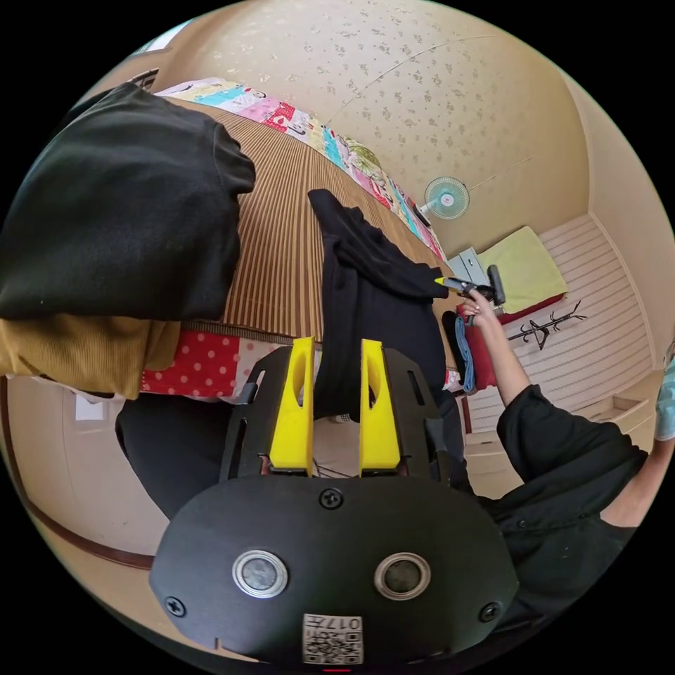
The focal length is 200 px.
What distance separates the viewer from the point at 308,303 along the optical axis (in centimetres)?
32.2

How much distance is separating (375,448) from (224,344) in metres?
0.218

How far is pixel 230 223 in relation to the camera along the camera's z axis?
129 mm

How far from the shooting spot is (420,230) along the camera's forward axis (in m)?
1.252

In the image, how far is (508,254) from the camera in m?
1.796

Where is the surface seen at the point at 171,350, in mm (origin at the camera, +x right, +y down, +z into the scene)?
(-172, 6, 160)

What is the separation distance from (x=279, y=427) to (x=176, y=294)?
0.116m

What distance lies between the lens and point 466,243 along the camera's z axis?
2.028 meters

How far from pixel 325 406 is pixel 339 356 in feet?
0.308

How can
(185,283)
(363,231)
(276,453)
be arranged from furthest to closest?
(363,231) → (185,283) → (276,453)

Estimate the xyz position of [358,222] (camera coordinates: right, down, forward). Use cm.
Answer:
(5.6, -36.6, 53.4)

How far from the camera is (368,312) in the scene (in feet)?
1.299

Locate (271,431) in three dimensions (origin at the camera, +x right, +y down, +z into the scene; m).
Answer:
(-0.026, 0.034, 0.070)

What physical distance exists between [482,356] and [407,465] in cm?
86.8

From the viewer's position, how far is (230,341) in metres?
0.222

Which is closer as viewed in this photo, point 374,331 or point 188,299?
point 188,299

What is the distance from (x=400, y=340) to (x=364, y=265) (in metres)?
0.189

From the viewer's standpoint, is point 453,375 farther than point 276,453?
Yes

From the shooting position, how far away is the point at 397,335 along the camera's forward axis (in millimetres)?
447

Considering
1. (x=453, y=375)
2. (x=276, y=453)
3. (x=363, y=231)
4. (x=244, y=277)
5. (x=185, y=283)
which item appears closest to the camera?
(x=276, y=453)

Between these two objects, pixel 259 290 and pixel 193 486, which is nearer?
pixel 193 486

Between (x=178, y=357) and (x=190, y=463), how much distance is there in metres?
0.116

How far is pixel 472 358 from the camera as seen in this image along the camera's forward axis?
730mm
